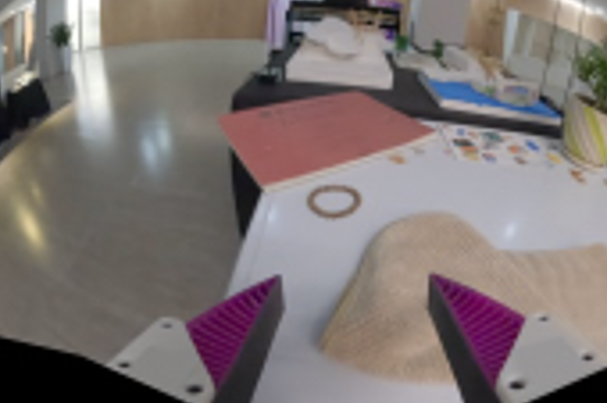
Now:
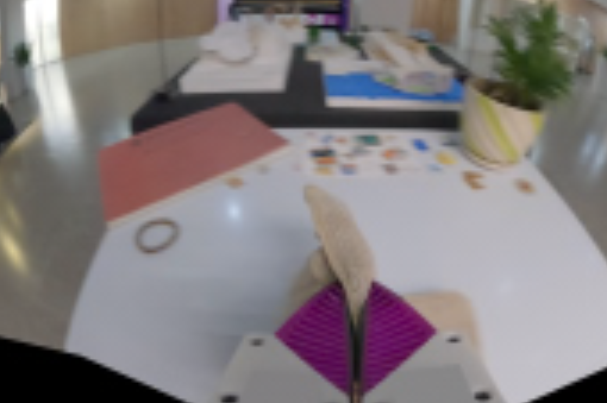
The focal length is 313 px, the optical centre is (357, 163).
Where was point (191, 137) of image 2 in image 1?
[330, 116]
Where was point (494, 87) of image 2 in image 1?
[591, 101]
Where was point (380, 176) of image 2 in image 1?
[514, 166]
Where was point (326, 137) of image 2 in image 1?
[459, 130]
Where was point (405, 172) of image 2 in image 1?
[530, 165]
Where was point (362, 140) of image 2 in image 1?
[488, 137]
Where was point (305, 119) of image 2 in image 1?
[427, 115]
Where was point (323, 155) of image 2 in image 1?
[464, 144]
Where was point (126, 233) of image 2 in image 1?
[295, 197]
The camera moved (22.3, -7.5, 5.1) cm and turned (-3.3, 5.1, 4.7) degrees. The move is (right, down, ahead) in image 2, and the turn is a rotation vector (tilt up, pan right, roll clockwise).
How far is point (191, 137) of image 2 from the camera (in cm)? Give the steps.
Same point in image 1: (330, 116)
Lens distortion: too large to triangulate
Depth by eye ≈ 58.2 cm
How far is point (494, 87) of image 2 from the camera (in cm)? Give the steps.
Same point in image 1: (591, 101)
Lens distortion: too large to triangulate
Depth by eye ≈ 58.9 cm
